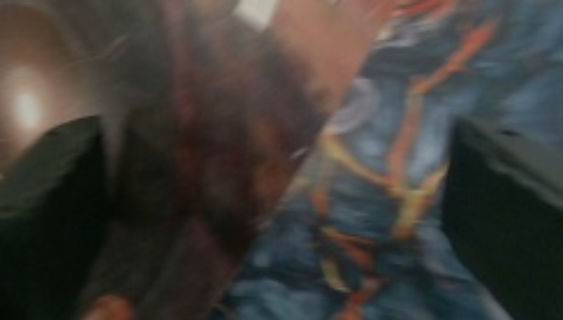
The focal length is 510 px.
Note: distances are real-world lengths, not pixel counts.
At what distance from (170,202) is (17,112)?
0.048 metres

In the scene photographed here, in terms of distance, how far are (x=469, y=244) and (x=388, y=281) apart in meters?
0.048

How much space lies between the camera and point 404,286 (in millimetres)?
134

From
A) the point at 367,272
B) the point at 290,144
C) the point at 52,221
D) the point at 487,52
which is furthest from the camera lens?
the point at 487,52

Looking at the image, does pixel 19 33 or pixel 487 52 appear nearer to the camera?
pixel 19 33

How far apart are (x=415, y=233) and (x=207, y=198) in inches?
2.30

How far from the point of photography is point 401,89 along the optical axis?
0.160 meters

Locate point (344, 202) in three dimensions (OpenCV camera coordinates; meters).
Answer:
(0.017, 0.012, 0.148)

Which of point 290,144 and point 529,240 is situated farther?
point 290,144

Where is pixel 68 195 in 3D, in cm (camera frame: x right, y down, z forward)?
(-3.3, 0.6, 7.5)

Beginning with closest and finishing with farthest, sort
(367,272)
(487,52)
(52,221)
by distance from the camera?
(52,221) → (367,272) → (487,52)

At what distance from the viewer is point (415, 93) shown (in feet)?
0.519

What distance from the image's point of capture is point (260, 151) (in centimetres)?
11.0

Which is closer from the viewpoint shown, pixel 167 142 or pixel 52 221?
pixel 52 221

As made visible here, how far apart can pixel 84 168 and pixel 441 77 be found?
116 millimetres

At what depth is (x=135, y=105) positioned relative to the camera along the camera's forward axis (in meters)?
0.114

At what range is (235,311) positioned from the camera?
0.141 metres

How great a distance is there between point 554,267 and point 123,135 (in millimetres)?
88

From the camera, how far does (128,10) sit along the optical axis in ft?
0.361

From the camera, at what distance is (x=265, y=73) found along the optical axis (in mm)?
106

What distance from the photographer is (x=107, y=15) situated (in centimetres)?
11.1

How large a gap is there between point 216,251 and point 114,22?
2.28 inches

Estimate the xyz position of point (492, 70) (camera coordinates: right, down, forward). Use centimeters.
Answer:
(6.3, -2.7, 15.6)
